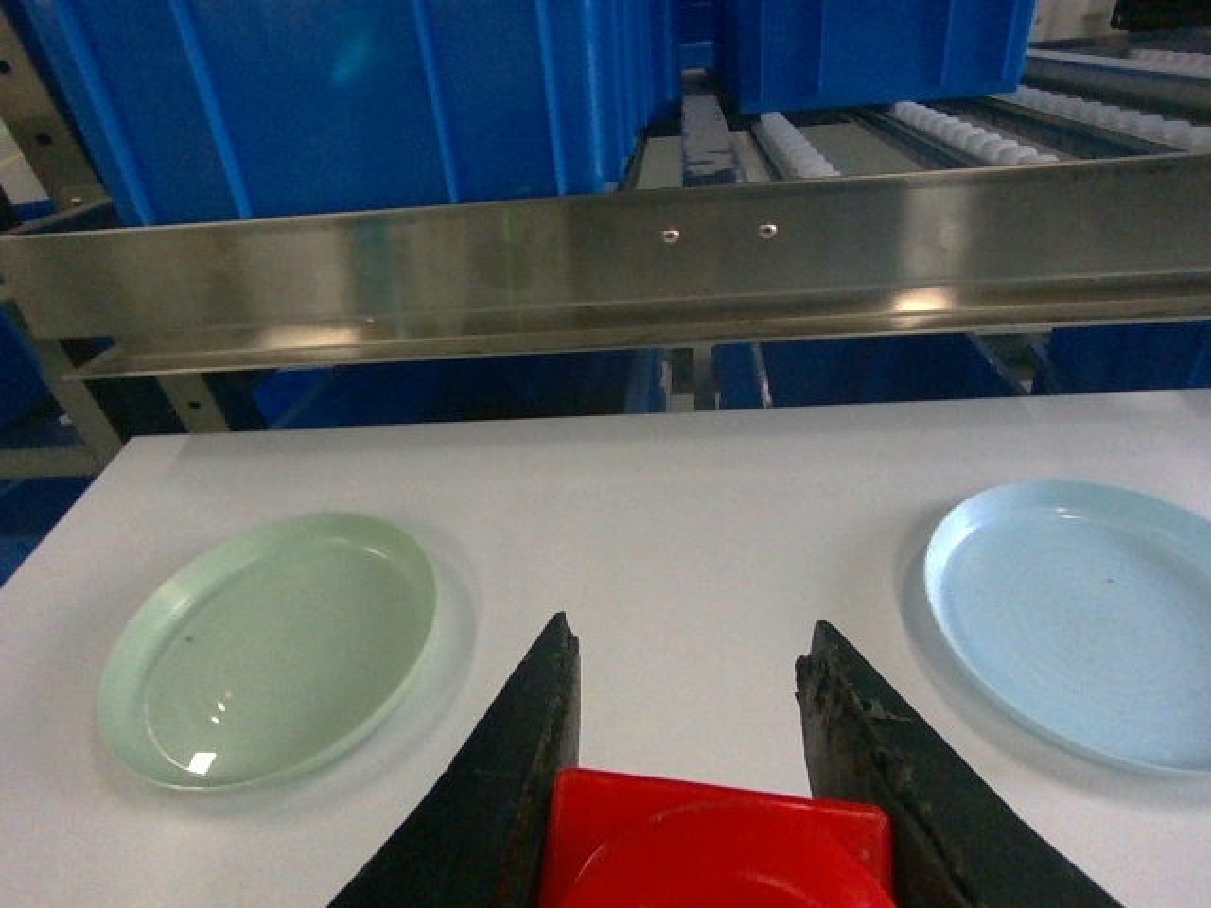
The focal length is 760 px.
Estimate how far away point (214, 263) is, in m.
0.469
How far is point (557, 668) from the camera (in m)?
0.083
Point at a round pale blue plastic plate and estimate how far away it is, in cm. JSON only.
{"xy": [1083, 615], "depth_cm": 39.9}
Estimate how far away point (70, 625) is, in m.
0.461
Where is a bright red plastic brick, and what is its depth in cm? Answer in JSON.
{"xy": [719, 850], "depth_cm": 6.5}
